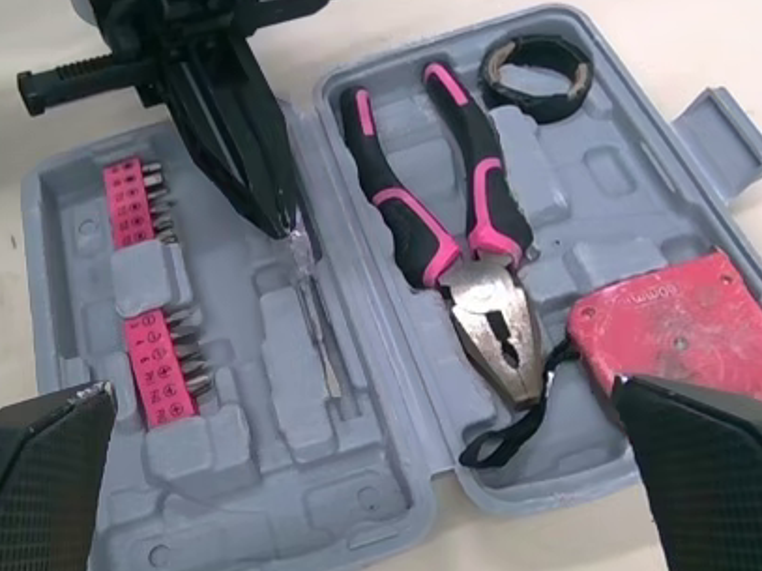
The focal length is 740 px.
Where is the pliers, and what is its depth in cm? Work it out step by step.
Pixel: (491, 311)
Opposite edges: (396, 263), (523, 217)
Span in pixels = sqrt((523 - 396)^2 + (263 - 217)^2) = 135 px
Actual span: about 4.9 cm
Distance from the camera = focal length * actual span / span in pixels = 740 * 4.9 / 135 = 26.9 cm
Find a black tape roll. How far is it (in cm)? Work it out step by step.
Pixel: (545, 51)
Opposite edges: (482, 80), (592, 80)
Span in pixels = 592 - 482 = 110 px
Actual span: about 4.4 cm
Distance from the camera = focal length * actual span / span in pixels = 740 * 4.4 / 110 = 29.6 cm
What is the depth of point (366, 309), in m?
0.259
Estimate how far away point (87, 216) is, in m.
0.312
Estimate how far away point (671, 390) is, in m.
0.088
